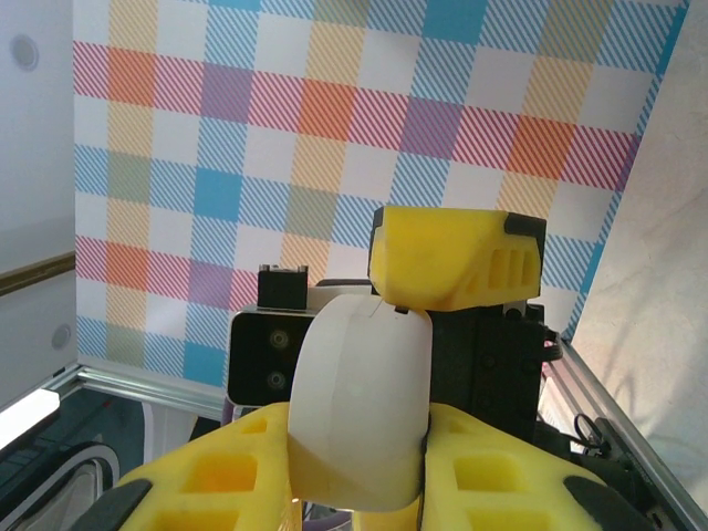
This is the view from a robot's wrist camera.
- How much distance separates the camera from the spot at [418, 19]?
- That's 66.3 cm.
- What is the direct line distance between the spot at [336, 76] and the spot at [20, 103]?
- It's about 81.3 cm.
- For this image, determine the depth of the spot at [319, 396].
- 7.8 cm from the camera.
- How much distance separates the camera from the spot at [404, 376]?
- 7.9 cm.
